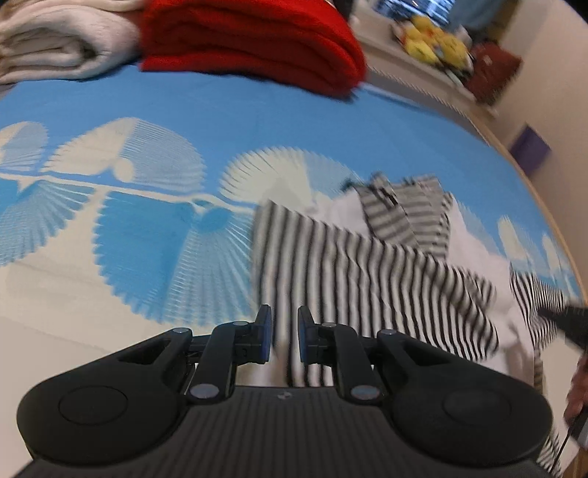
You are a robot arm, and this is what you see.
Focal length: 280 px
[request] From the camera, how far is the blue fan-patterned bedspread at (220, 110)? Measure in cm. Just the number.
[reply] 46.3
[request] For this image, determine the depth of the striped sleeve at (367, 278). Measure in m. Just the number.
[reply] 0.306
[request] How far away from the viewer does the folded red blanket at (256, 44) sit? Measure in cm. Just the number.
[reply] 48.1
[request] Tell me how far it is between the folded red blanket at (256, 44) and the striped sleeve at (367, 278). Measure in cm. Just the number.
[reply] 53.8
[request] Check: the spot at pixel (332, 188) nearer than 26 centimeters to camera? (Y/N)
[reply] N.
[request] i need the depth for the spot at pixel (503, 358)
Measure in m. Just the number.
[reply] 0.301
